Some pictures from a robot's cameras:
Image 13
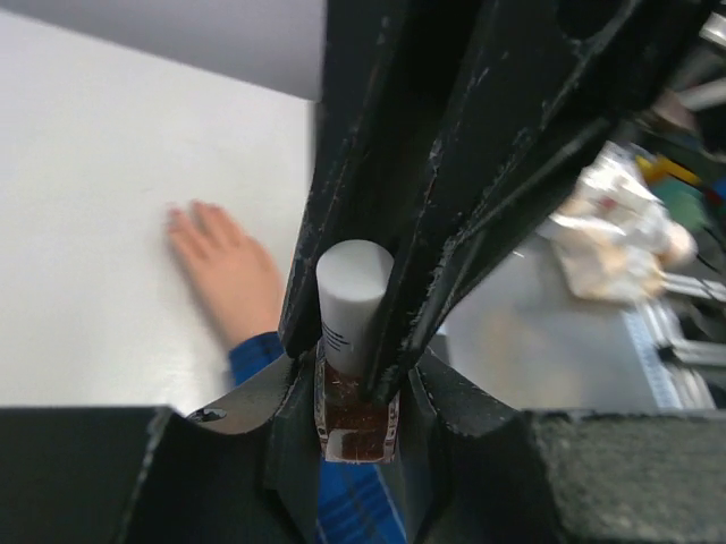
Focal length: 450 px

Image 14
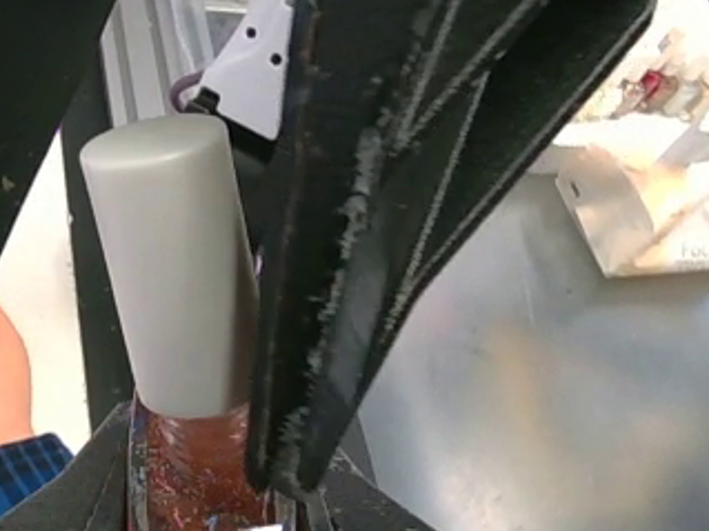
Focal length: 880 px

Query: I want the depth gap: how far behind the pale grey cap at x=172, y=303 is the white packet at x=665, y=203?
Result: ~57.8 cm.
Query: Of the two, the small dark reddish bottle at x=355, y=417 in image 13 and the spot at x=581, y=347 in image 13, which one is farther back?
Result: The spot at x=581, y=347 in image 13.
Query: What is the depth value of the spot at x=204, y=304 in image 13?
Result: ~43.6 cm.
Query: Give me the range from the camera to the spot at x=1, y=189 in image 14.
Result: ~11.8 cm.
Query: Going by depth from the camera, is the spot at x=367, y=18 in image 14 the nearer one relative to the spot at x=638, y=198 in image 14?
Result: Yes.
